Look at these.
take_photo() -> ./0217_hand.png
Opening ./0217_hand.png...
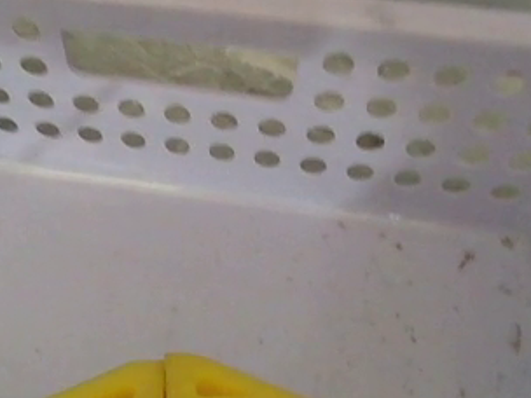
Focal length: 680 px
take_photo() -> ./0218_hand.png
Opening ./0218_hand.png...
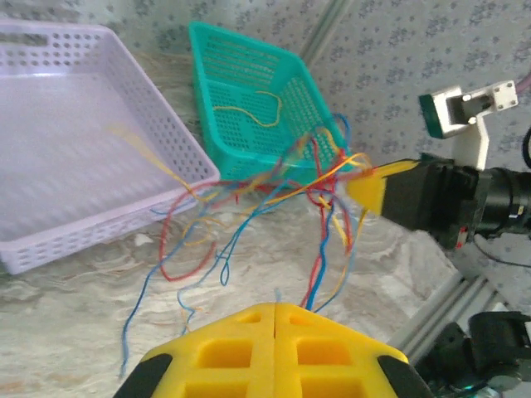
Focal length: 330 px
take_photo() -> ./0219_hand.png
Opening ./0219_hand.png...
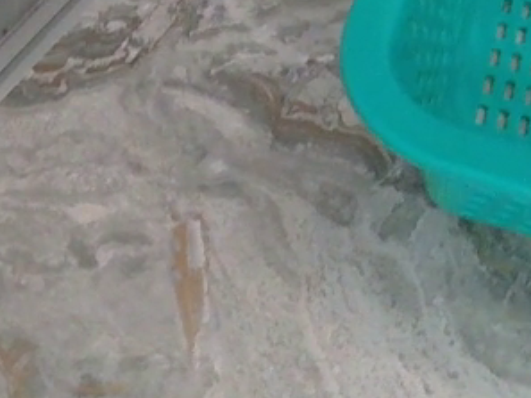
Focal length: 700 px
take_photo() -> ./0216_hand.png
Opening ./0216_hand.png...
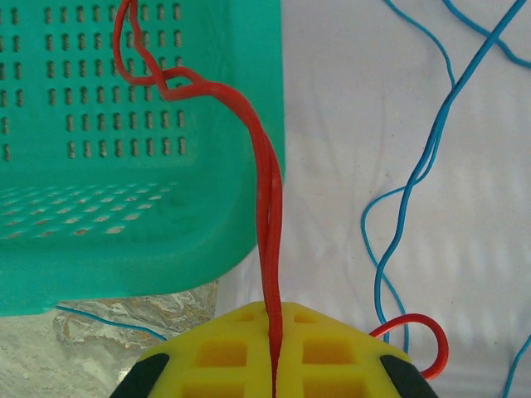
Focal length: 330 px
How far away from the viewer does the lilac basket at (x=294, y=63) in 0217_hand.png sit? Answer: 19.0 cm
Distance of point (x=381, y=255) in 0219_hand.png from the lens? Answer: 26.7 cm
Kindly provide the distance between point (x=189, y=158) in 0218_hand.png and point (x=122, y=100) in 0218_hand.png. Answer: 18.6 cm
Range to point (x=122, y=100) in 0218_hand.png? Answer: 54.9 cm
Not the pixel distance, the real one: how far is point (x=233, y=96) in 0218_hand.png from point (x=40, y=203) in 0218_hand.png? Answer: 43.9 cm
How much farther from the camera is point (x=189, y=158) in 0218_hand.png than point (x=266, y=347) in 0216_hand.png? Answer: 40.8 cm
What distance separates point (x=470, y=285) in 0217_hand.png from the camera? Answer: 22.8 cm
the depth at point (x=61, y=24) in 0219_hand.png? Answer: 32.3 cm
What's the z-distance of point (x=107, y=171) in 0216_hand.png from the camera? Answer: 18.1 cm
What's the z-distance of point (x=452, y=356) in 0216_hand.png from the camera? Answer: 19.1 cm
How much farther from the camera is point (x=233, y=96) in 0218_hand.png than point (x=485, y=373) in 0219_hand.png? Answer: 45.9 cm
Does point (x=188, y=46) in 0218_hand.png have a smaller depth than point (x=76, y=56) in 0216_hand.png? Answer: no
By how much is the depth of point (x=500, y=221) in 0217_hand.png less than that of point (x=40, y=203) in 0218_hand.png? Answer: 15.6 cm
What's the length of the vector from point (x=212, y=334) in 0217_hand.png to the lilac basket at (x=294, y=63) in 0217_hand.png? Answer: 8.5 cm
